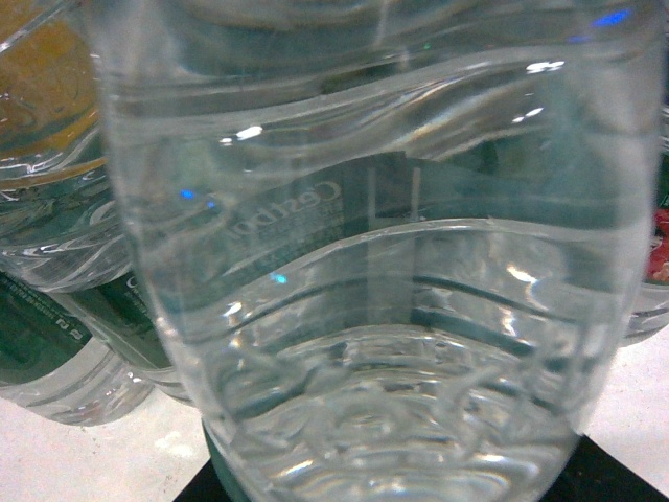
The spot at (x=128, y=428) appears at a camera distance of 21.2 cm.
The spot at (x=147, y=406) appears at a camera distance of 21.8 cm.
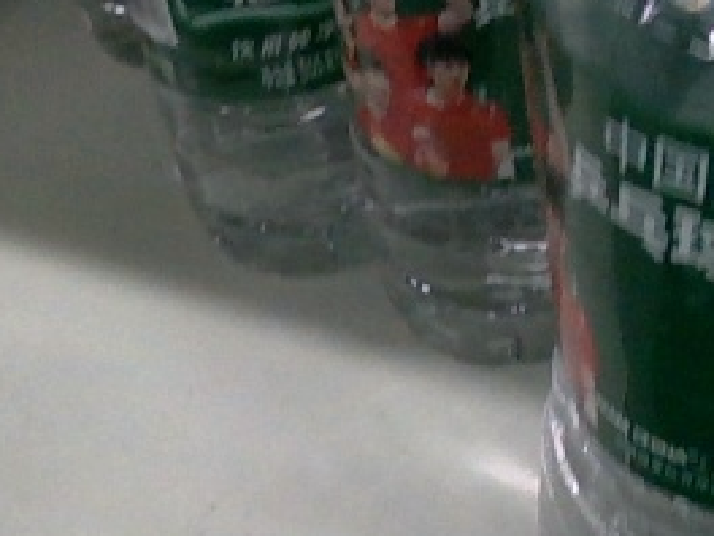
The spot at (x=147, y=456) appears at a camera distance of 25.7 cm.
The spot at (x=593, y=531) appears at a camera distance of 15.6 cm.
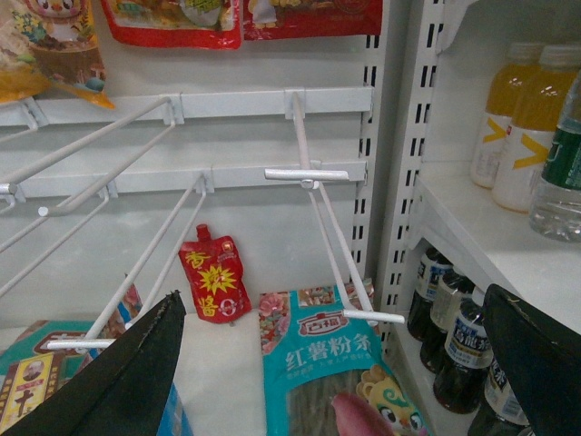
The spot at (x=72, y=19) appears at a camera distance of 36.1 cm.
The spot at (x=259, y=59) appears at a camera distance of 44.8 cm.
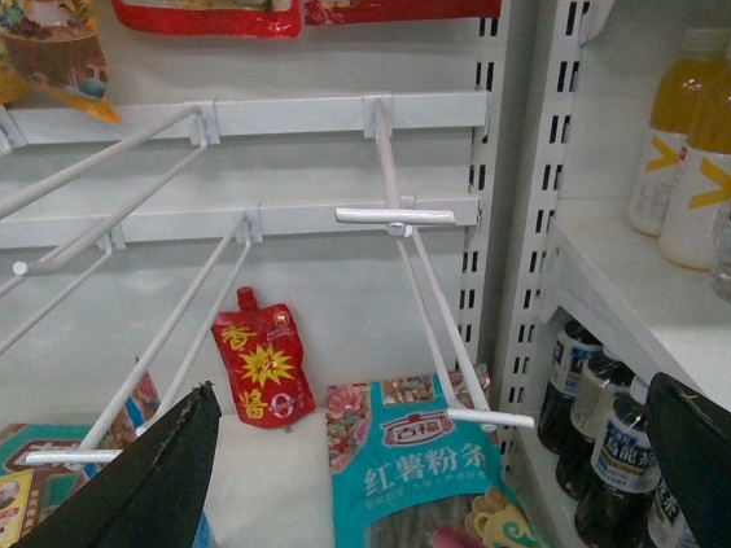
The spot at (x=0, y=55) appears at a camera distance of 39.6 cm.
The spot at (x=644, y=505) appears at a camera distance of 46.7 cm.
